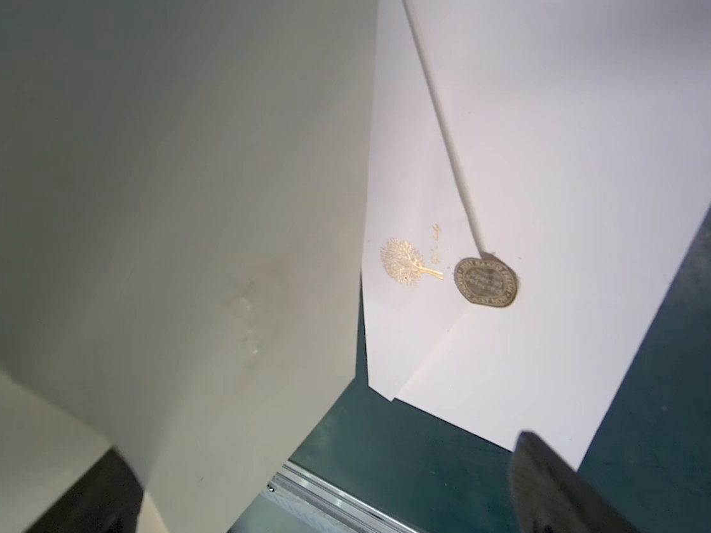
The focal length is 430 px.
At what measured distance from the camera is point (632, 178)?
13.0cm

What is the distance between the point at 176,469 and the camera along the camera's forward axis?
0.11 m

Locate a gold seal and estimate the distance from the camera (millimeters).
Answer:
(486,281), 178 millimeters

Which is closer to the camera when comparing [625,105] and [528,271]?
[625,105]

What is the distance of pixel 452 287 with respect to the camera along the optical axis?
189 millimetres

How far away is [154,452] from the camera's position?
0.337ft

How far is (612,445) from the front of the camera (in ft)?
0.67

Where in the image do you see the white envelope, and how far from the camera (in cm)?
(632, 130), 12.2 cm

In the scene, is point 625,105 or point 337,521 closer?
point 625,105

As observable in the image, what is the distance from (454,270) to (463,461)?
141 mm

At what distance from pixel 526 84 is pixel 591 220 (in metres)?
0.05

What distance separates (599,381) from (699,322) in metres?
0.04

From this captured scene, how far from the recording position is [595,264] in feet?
0.50

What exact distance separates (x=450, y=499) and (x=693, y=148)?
10.30 inches

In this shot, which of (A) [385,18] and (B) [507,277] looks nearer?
(A) [385,18]

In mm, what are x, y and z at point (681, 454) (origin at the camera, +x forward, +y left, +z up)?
(190, -128, -68)

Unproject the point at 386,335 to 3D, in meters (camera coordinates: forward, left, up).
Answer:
(0.233, -0.015, -0.032)

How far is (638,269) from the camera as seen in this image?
14.7cm

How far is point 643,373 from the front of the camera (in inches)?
6.82
